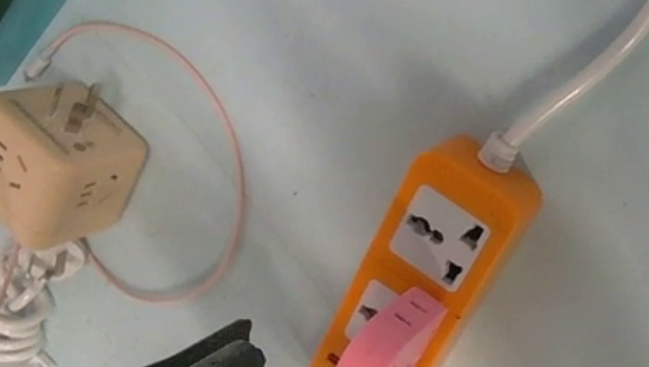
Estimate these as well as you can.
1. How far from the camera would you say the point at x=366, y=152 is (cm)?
Roughly 33.4 cm.
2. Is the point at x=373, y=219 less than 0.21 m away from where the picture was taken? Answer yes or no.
No.
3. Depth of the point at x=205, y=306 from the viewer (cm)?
Roughly 41.1 cm.
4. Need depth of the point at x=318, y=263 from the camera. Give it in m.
Roughly 0.364 m.
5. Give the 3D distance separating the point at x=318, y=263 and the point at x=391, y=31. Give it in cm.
Roughly 11.8 cm.
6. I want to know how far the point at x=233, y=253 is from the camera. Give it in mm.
Roughly 391 mm.
